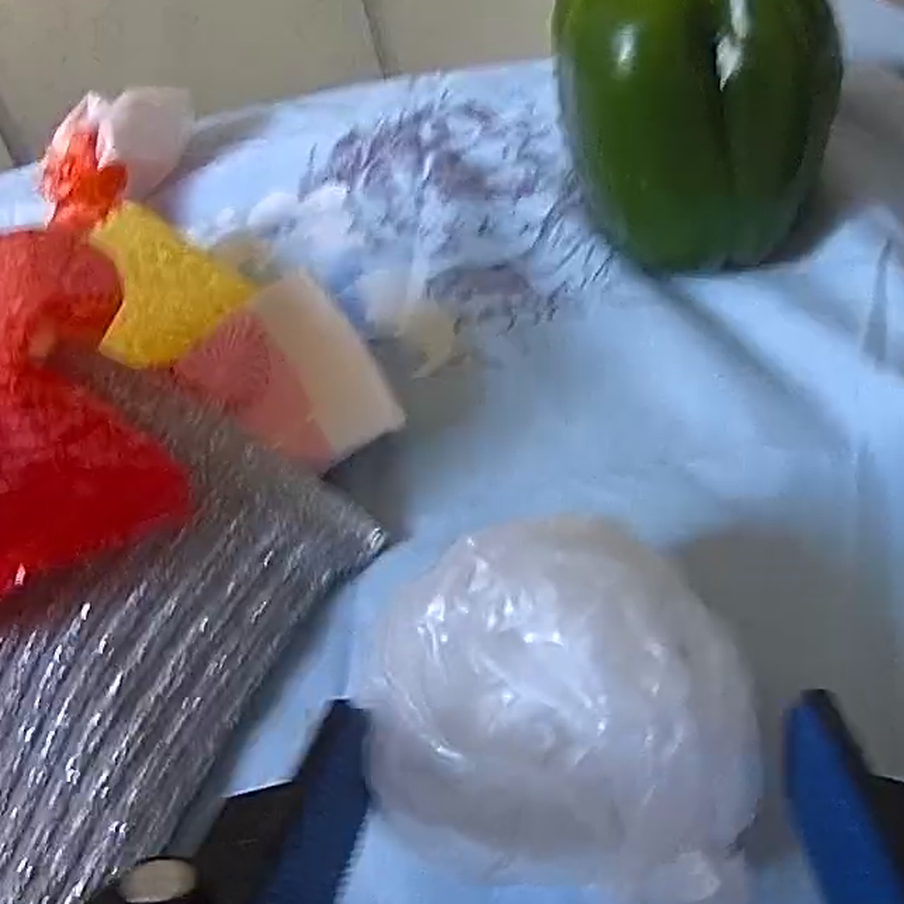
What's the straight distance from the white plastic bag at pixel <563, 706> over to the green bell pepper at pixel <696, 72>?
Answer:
Approximately 14.8 cm.
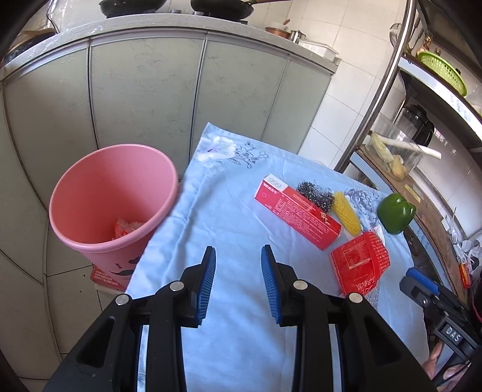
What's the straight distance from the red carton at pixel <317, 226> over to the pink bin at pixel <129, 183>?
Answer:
Approximately 36.2 cm.
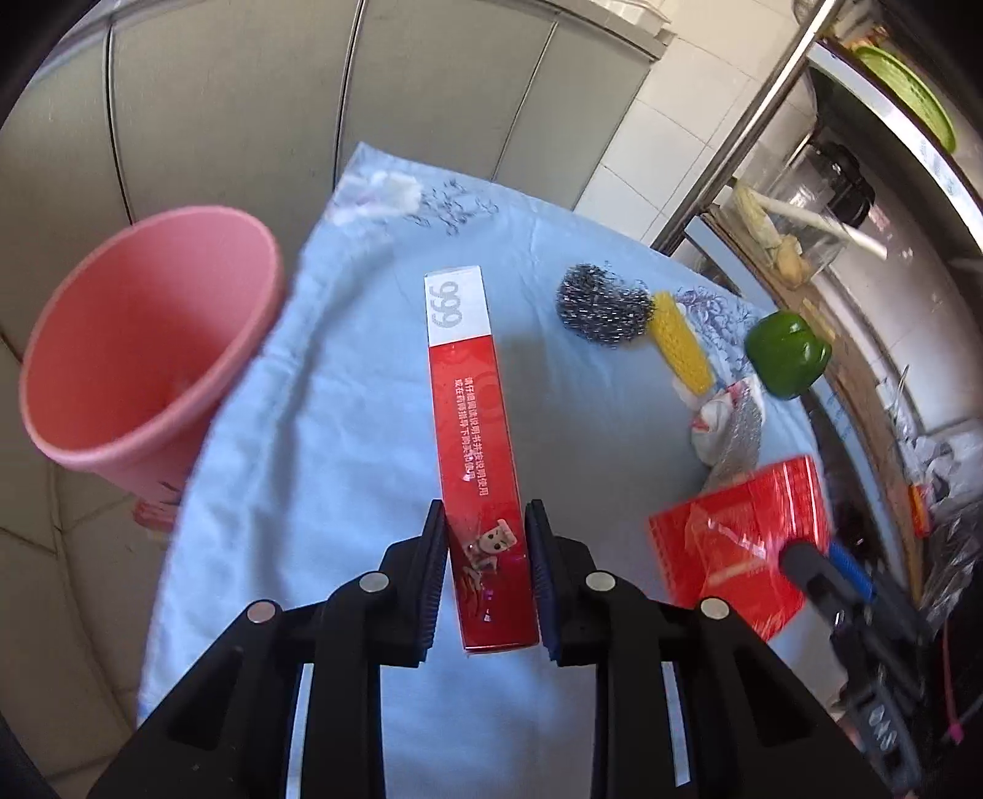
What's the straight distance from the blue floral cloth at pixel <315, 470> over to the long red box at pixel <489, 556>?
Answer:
Approximately 10.0 cm.
